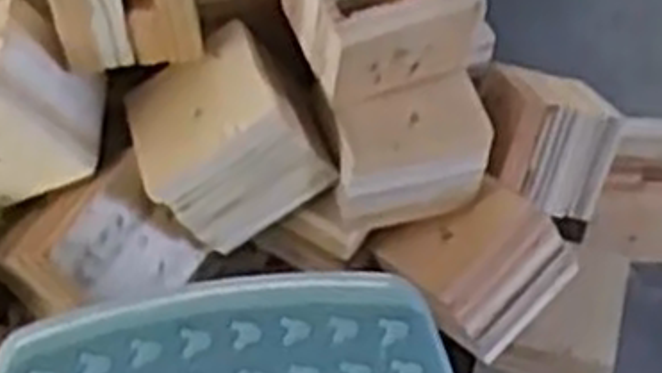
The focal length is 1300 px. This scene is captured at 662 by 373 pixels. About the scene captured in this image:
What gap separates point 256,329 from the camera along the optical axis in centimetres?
64.7

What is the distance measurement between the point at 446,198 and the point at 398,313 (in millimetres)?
201

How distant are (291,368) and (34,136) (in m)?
0.255

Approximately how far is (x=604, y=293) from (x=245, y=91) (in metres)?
0.299

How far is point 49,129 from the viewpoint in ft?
2.624

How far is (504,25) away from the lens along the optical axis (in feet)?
3.829

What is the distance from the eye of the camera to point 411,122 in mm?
819

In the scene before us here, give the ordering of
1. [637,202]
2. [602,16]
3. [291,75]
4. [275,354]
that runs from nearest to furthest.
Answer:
1. [275,354]
2. [291,75]
3. [637,202]
4. [602,16]

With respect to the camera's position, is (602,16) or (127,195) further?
(602,16)

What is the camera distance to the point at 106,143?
0.840 meters

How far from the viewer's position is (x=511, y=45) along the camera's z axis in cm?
116.2

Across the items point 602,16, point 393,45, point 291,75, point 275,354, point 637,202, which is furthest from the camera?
point 602,16

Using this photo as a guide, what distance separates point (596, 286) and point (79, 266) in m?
0.356

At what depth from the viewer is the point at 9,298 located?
84.5cm

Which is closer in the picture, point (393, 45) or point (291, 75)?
point (393, 45)

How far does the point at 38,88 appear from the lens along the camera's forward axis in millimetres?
794

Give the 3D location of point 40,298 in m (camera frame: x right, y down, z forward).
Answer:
(-0.178, 0.069, 0.818)

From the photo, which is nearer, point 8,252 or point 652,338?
point 8,252

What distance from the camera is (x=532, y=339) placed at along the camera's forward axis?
907 millimetres

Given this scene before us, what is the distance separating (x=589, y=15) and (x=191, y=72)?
0.503 m

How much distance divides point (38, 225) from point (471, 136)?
276 millimetres

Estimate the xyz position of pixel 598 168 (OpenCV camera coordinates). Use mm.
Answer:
(199, -13, 960)

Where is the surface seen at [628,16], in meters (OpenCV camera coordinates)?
(0.280, -0.160, 1.207)
